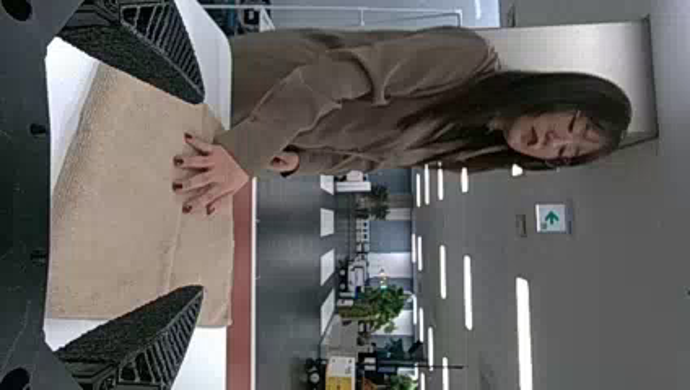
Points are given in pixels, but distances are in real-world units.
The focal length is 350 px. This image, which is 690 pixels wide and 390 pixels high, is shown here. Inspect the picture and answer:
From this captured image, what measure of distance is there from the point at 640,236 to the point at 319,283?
515.3 centimetres

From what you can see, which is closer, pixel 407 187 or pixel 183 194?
pixel 183 194

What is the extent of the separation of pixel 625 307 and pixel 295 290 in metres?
3.503

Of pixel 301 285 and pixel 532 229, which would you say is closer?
pixel 532 229

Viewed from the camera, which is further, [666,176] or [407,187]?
[407,187]

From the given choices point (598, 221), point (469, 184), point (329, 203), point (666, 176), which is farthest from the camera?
point (329, 203)

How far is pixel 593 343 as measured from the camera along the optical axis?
8.628 ft

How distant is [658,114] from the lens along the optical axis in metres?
1.991

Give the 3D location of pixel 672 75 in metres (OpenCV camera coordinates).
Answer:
(1.768, -0.638, 1.886)

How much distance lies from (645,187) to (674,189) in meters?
0.208

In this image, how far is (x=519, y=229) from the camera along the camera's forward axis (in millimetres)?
3954

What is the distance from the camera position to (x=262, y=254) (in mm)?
3421

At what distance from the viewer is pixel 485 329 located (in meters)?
5.311

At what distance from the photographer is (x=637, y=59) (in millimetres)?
2030

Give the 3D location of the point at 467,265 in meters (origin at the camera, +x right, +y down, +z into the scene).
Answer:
(2.162, 1.275, 6.199)

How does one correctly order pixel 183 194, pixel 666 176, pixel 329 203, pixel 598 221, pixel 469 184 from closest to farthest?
pixel 183 194
pixel 666 176
pixel 598 221
pixel 469 184
pixel 329 203

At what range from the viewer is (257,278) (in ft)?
10.750

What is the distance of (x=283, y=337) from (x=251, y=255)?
1.524 meters

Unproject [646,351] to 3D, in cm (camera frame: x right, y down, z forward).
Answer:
(183.1, 96.3, 212.0)

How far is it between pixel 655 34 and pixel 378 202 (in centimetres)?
751.6

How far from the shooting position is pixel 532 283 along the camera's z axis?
3.654m

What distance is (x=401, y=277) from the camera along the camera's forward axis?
9.077 m

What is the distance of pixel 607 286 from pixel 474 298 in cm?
363.0
